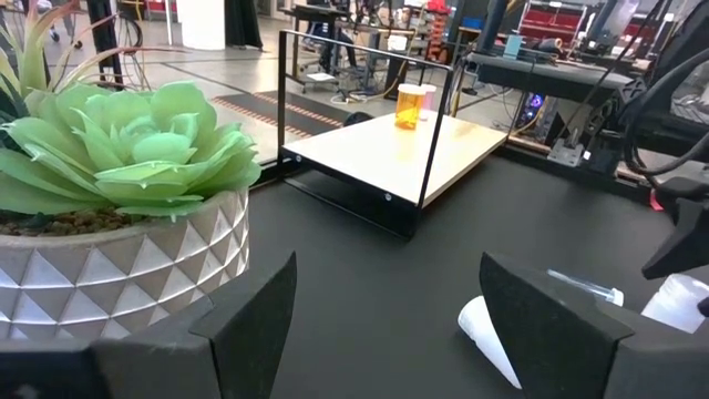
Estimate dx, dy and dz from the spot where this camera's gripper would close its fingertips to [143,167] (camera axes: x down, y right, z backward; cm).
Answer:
(-3.1, -8.1, -0.8)

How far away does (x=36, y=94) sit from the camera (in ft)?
0.451

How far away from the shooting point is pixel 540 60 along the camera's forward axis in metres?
0.900

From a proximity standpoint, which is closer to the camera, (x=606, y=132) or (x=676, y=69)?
(x=676, y=69)

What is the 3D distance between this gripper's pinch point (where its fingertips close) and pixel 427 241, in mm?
278

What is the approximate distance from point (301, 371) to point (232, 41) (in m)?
4.847

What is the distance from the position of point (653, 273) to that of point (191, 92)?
0.381 m

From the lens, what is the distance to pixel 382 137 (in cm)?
49.8

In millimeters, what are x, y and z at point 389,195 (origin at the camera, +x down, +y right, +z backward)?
(-7, 33, -374)

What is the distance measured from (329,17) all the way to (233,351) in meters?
3.815

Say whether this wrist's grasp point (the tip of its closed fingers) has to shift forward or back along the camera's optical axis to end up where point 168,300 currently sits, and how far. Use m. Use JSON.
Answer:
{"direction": "forward", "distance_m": 0.035}

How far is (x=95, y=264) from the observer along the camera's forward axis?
124 millimetres

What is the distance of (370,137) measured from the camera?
0.493m

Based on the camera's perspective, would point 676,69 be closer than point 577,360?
No

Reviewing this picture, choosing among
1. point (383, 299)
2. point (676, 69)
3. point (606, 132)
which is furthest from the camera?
point (606, 132)

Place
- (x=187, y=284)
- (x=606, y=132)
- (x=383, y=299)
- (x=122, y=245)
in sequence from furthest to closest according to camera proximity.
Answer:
(x=606, y=132) → (x=383, y=299) → (x=187, y=284) → (x=122, y=245)

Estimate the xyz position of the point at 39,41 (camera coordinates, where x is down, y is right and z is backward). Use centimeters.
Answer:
(-6.9, -13.6, -15.2)

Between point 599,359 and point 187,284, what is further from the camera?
point 187,284

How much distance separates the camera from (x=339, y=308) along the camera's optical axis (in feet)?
0.935

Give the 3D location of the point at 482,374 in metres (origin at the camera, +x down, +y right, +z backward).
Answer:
(0.117, 0.085, -0.243)

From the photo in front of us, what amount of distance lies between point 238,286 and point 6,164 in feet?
0.315

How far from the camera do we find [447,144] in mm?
532

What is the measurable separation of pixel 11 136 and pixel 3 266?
1.68 inches

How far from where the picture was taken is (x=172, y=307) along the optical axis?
0.147 m

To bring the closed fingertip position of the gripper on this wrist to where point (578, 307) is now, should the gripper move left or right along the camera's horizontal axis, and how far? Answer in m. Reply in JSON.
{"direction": "right", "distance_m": 0.033}

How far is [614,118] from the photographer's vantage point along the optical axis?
60.7 centimetres

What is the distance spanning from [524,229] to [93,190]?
0.425 m
